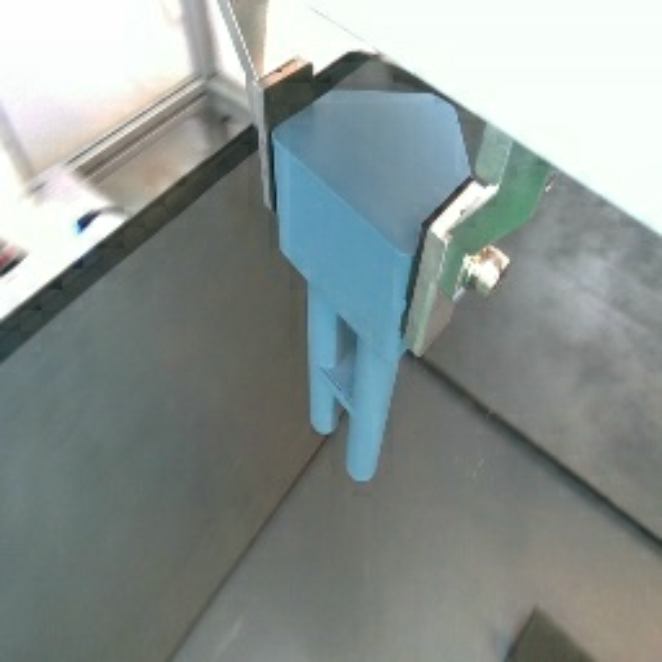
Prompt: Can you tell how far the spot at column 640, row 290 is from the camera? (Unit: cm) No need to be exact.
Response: 36 cm

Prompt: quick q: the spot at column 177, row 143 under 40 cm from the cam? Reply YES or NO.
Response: NO

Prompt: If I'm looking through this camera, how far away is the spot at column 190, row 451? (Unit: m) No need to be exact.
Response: 0.33 m

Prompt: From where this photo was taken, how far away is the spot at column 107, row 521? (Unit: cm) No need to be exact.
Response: 30 cm

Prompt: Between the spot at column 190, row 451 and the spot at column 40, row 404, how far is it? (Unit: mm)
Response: 108 mm

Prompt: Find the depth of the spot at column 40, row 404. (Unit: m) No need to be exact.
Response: 0.28 m

